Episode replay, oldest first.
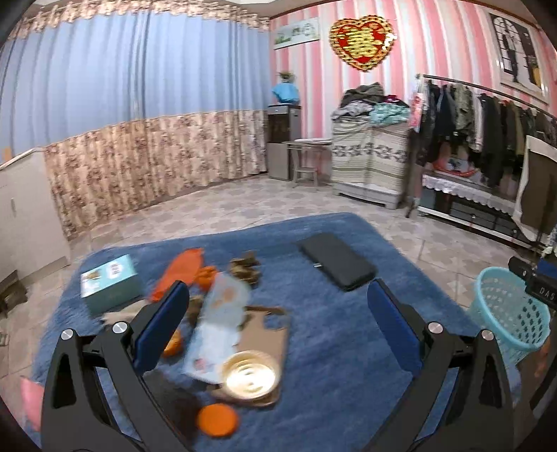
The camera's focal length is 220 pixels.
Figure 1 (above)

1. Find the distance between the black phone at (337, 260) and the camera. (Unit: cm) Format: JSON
{"value_cm": 37.9}
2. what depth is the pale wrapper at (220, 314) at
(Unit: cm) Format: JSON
{"value_cm": 25.7}
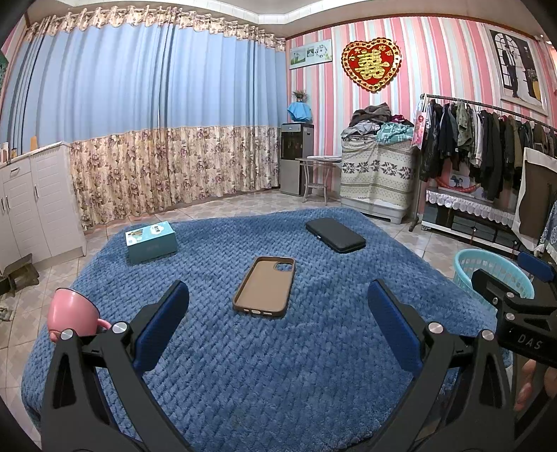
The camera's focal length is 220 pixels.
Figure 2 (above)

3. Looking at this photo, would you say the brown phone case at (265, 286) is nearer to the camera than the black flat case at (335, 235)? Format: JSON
{"value": true}
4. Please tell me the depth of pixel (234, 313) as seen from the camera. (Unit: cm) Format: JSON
{"value_cm": 27.7}
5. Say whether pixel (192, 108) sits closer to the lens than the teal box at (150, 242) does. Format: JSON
{"value": false}
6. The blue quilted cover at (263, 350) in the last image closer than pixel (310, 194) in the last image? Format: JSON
{"value": true}
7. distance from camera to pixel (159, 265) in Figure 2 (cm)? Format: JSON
{"value_cm": 37.5}
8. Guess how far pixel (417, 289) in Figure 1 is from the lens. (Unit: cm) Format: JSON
{"value_cm": 30.4}
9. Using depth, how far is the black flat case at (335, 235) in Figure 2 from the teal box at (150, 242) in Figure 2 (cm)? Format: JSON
{"value_cm": 39.7}
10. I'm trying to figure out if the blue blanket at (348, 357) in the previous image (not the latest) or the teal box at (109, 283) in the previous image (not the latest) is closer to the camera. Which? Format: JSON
{"value": "blue blanket"}
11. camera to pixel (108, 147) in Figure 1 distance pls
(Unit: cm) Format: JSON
{"value_cm": 152.8}
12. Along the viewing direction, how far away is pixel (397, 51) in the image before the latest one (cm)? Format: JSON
{"value_cm": 152.1}
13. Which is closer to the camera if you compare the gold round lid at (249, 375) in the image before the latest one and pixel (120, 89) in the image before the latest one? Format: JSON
{"value": "gold round lid at (249, 375) in the image before the latest one"}
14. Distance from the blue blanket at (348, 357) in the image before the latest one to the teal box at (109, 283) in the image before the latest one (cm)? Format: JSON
{"value_cm": 36.4}
